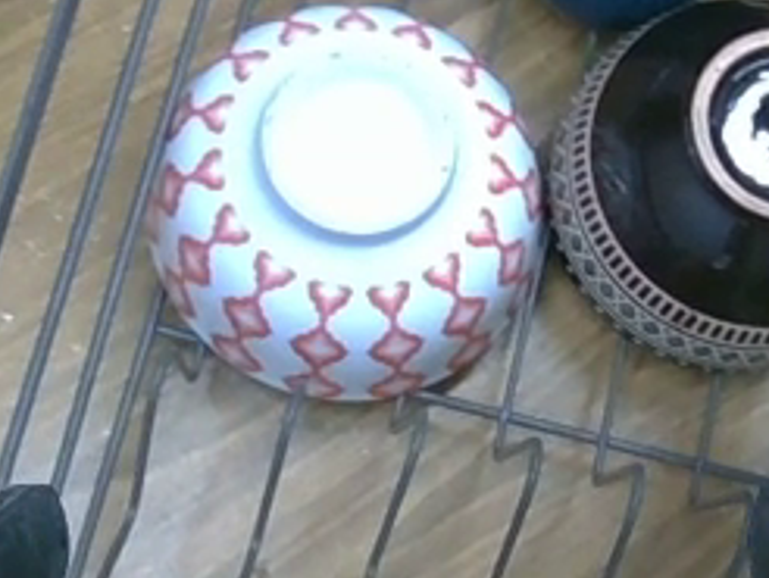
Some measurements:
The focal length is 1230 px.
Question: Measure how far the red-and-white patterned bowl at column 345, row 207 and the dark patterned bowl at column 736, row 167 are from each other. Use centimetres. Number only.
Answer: 10.1

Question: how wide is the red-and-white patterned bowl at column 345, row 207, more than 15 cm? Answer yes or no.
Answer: No.

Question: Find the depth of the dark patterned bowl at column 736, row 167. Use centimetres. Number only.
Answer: 31.6

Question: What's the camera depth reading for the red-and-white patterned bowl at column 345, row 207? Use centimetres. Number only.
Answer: 30.7

